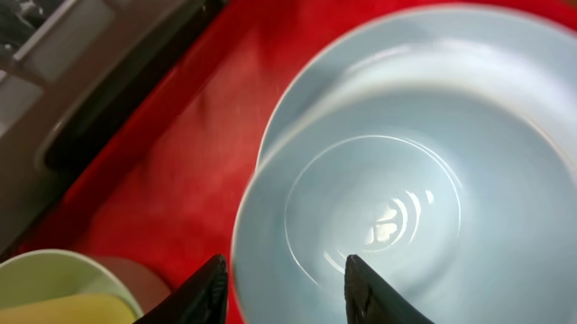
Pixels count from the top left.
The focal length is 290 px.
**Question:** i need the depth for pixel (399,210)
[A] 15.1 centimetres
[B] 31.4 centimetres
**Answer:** A

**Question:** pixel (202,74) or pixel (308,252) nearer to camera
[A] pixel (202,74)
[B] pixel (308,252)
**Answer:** B

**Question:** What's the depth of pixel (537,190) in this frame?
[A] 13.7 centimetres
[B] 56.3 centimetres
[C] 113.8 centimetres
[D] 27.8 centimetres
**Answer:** A

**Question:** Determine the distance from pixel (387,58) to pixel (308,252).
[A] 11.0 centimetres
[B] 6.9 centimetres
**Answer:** A

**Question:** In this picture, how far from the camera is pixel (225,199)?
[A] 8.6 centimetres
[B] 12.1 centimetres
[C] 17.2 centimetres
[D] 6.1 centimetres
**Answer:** C

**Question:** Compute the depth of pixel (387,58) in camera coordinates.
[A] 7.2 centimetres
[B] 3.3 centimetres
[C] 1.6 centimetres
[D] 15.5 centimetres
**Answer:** D

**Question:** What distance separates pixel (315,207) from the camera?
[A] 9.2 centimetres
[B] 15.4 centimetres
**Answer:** B

